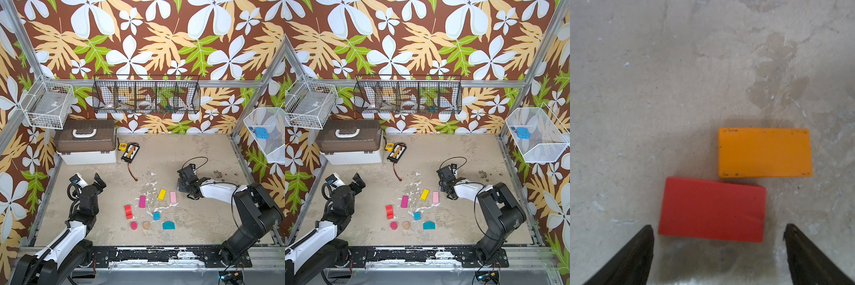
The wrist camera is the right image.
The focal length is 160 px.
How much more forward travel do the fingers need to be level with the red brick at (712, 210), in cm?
0.5 cm
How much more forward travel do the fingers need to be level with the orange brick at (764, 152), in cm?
2.3 cm
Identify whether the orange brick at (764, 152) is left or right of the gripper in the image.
Right
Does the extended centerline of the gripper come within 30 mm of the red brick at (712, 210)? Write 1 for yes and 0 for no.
1
